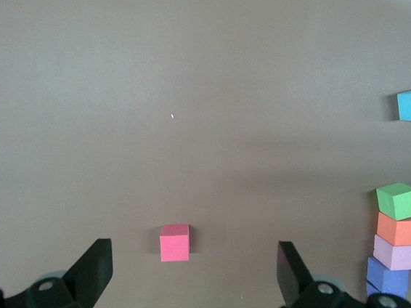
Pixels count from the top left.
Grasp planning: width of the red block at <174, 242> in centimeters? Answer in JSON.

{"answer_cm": 6.4}

